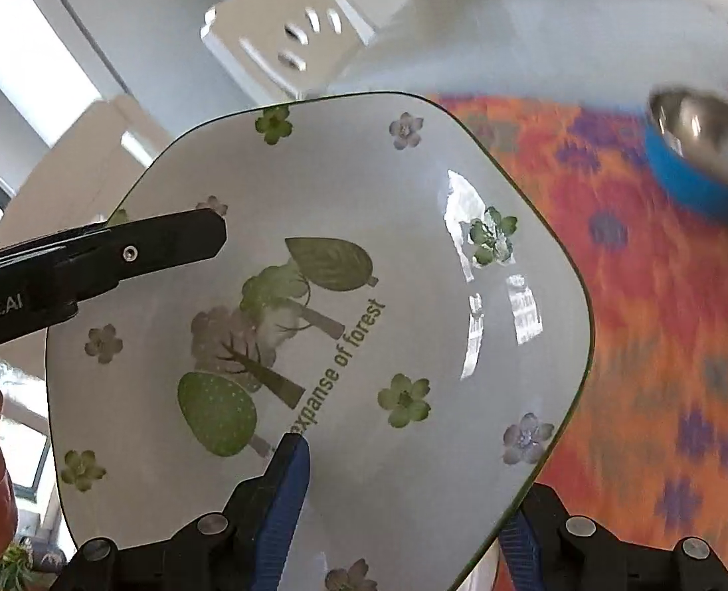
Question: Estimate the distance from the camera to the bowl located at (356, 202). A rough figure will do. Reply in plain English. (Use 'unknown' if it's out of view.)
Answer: It's about 15 cm away.

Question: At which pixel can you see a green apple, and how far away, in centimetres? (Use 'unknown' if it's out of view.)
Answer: unknown

